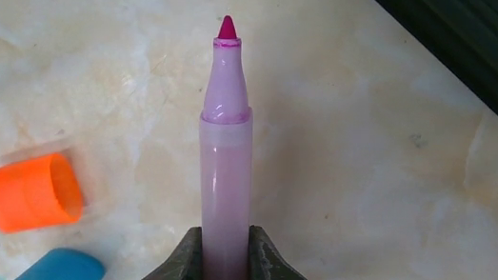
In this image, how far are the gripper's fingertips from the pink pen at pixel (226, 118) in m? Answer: Approx. 0.057 meters.
